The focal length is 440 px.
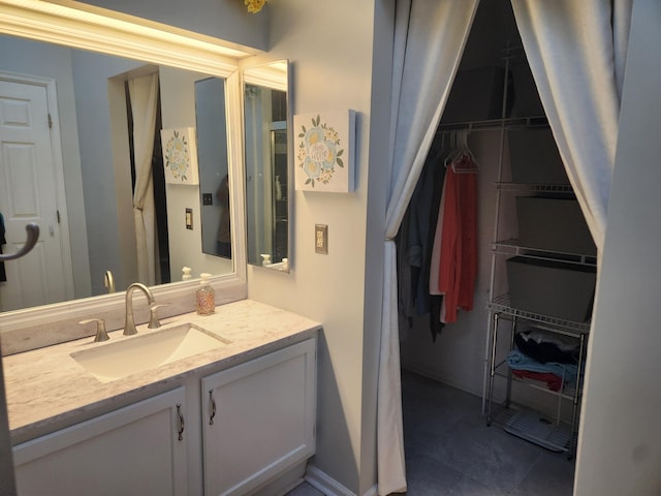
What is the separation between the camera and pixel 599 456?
1.27 m

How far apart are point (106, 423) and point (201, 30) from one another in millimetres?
1559

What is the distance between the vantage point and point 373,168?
1811 mm

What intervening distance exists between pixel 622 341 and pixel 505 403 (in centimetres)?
185

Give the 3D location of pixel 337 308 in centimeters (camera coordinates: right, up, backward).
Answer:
(3, -27, -197)

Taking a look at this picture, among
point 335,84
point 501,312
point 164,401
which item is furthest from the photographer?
point 501,312

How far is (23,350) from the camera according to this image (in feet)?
5.52

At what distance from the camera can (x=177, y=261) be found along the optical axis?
85.8 inches

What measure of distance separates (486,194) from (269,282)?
5.08 ft

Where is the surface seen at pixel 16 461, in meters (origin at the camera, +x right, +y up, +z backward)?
(-0.88, -0.60, -1.22)

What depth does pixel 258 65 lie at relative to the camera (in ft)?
6.98

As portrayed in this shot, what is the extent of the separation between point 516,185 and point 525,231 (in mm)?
400

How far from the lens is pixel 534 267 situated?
2.35 metres

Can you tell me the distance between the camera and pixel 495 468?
2.30m

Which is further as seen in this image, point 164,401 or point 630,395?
point 164,401

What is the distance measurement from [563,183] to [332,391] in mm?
1581

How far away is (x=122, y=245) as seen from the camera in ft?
6.47

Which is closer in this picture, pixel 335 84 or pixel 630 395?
pixel 630 395

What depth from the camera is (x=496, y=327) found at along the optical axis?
2.64m

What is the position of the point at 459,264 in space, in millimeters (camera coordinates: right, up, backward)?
(792, -99, -2682)

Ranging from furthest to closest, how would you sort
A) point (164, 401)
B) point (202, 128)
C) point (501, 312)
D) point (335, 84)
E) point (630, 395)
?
point (501, 312), point (202, 128), point (335, 84), point (164, 401), point (630, 395)

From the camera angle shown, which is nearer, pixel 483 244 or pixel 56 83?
pixel 56 83

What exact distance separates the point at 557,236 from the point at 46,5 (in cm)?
247
